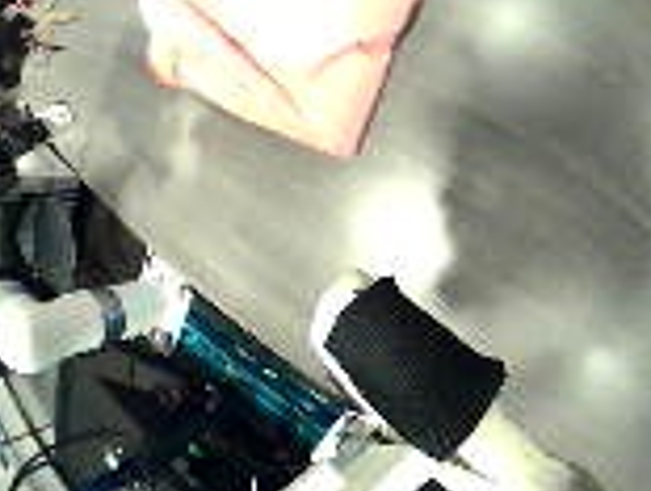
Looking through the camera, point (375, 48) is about 27.8 centimeters away.
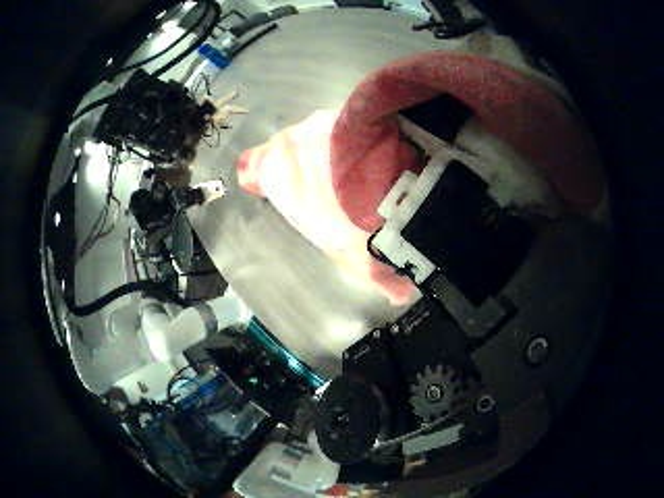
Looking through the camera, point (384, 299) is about 24.1 centimeters away.
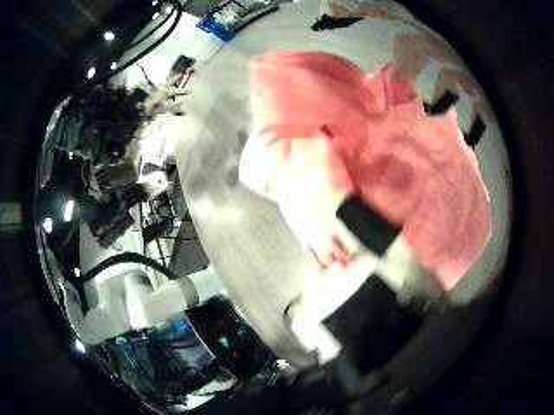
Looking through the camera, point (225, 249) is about 26.0 centimeters away.
